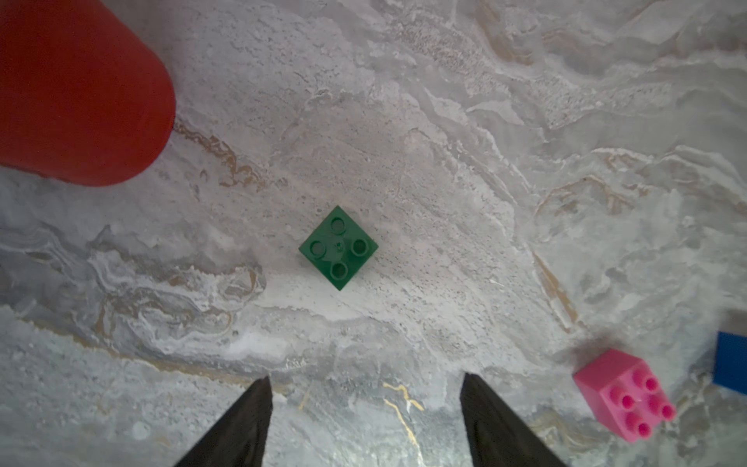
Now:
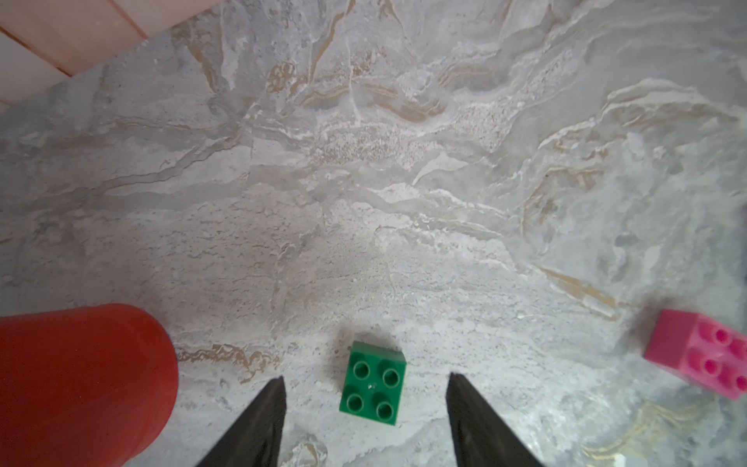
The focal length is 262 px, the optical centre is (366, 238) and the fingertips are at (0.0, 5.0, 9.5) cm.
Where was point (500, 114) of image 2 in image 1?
[576, 101]
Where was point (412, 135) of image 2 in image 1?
[490, 67]
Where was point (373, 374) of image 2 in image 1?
[345, 236]
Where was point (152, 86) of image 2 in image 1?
out of view
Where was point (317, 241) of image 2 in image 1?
[354, 105]
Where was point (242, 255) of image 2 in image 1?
[280, 73]
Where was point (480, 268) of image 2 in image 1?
[482, 220]
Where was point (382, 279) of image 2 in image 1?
[393, 175]
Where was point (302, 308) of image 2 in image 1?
[308, 154]
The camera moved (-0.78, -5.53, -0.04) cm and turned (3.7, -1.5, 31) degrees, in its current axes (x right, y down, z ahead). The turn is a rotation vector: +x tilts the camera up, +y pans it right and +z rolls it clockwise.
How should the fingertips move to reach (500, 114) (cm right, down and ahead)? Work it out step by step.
Same point in image 1: (576, 101)
Lens distortion: small
Corrected for the turn = (576, 101) rotated by (-3.7, 1.5, -31) degrees = (483, 32)
Disparity in y = 32 - 114 = -82 px
Pixels from centre = 32 - 238 = -206 px
Depth = (focal length * move down - pixels from centre * move ahead) / disparity = (262 * (-5.53) - (-206) * (-0.04)) / (-82) = (-1448.86 - 8.24) / (-82) = -1457.1 / (-82) = 17.8 cm
Right of the camera: about 9.1 cm
Down from the camera: about -7.9 cm
Offset = (right, down, depth) - fingertips = (9.1, -7.9, 17.8) - (0.0, 5.0, 9.5) = (9.1, -12.9, 8.3) cm
Would the fingertips close on that exact spot? no
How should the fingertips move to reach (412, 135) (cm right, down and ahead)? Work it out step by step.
Same point in image 1: (490, 67)
Lens distortion: small
Corrected for the turn = (490, 67) rotated by (-3.7, 1.5, -31) degrees = (394, 49)
Disparity in y = 49 - 135 = -86 px
Pixels from centre = 49 - 238 = -189 px
Depth = (focal length * move down - pixels from centre * move ahead) / disparity = (262 * (-5.53) - (-189) * (-0.04)) / (-86) = (-1448.86 - 7.56) / (-86) = -1456.42 / (-86) = 16.9 cm
Right of the camera: about 2.9 cm
Down from the camera: about -6.3 cm
Offset = (right, down, depth) - fingertips = (2.9, -6.3, 16.9) - (0.0, 5.0, 9.5) = (2.9, -11.3, 7.4) cm
Would the fingertips close on that exact spot? no
